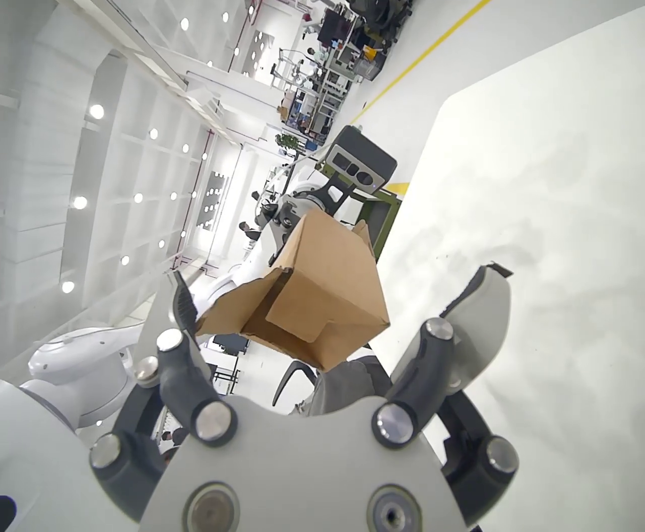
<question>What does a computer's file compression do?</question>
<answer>It encodes data so that a file takes up less storage space.</answer>
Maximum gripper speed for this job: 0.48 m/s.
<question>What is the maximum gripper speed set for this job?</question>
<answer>0.48 m/s</answer>
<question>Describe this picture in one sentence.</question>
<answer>A robot gripper is in front of an open cardboard box beside a white surface, in a large bright indoor workspace seen at a tilt.</answer>
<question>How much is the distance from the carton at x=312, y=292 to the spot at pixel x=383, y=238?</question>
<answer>87.0 centimetres</answer>
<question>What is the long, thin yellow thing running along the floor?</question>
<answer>It is a yellow line marked on the floor.</answer>
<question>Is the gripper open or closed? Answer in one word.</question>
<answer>Open</answer>
